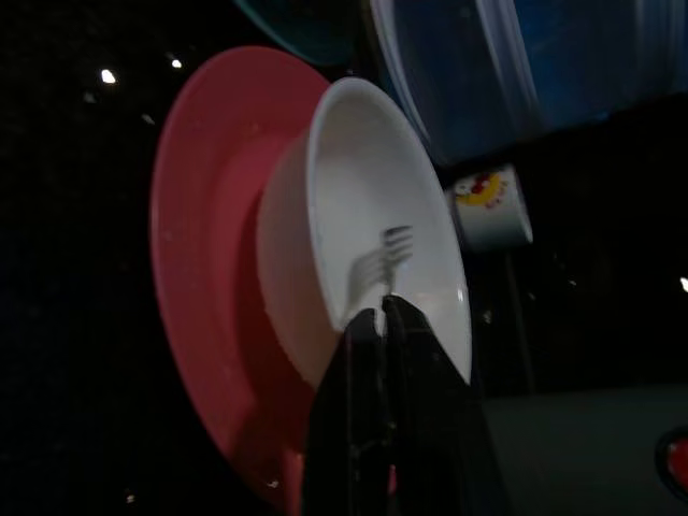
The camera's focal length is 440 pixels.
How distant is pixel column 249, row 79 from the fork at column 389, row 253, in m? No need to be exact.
About 0.10 m, straight-line.
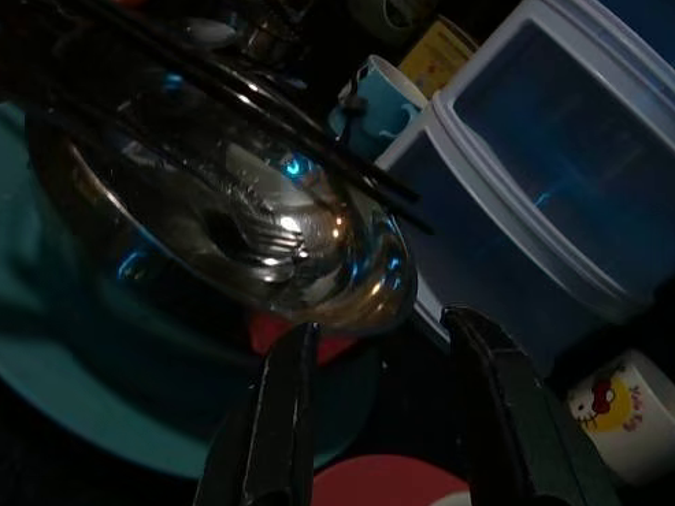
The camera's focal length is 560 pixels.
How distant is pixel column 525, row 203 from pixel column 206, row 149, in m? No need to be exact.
About 0.20 m, straight-line.
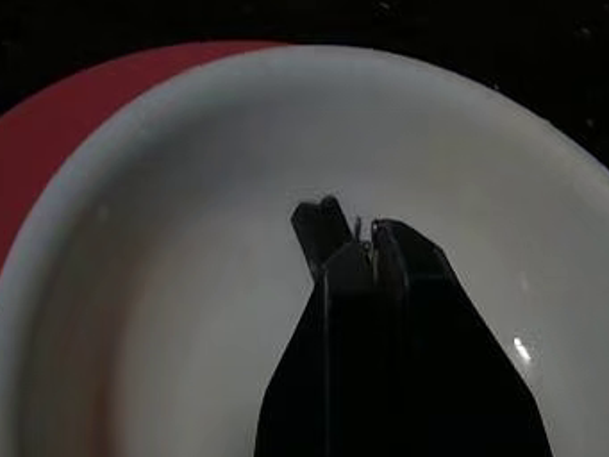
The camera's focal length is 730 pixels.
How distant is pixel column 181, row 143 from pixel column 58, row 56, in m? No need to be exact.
About 0.07 m, straight-line.
